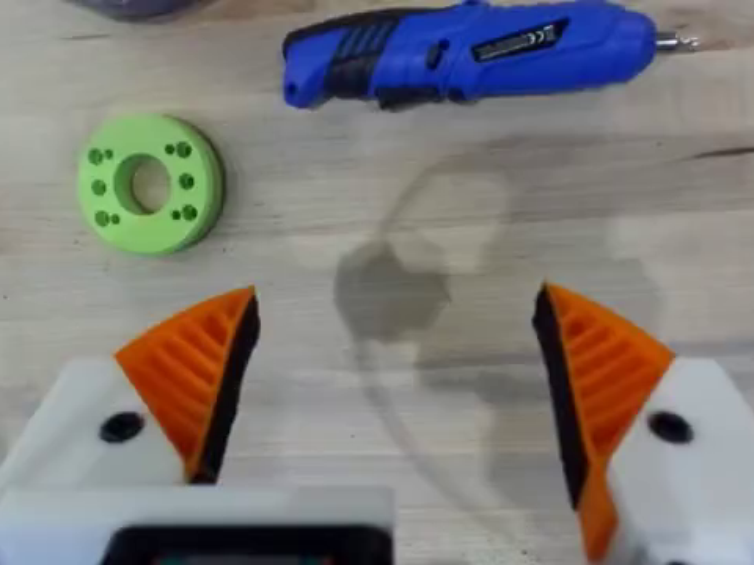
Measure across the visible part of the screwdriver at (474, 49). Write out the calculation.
Real size: about 20.1 cm
Endpoints: (283, 69), (656, 32)
Size in pixels = sqrt((656 - 283)^2 + (69 - 32)^2) = 375 px
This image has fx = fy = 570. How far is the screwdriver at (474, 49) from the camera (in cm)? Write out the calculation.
Depth = focal length * real size / size in pixels = 570 * 20.1 / 375 = 30.6 cm
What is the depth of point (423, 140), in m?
0.35
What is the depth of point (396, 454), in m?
0.38
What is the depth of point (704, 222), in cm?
34.0
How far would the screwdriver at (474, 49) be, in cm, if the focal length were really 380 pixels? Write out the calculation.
Depth = focal length * real size / size in pixels = 380 * 20.1 / 375 = 20.4 cm
